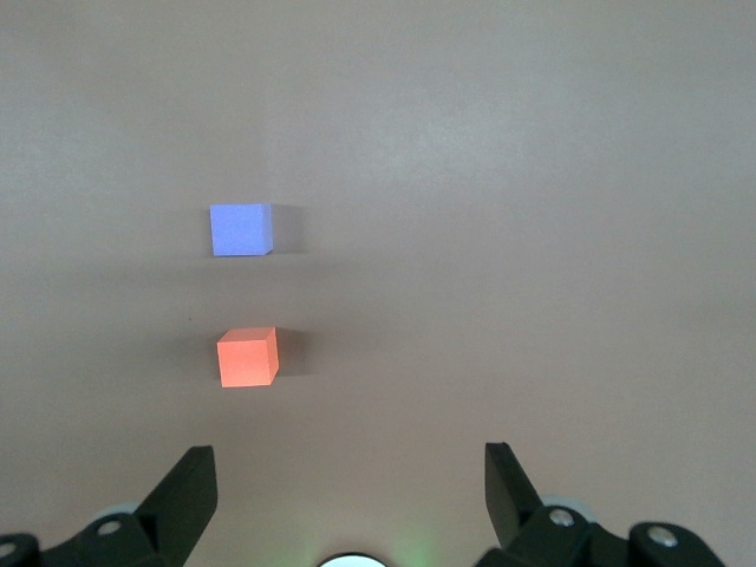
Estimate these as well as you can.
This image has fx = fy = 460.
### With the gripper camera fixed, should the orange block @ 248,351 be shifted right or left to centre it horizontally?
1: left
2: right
2

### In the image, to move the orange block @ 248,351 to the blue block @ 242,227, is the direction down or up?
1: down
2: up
2

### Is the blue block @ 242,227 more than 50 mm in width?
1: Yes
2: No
1

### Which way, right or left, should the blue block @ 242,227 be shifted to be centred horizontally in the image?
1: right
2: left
1

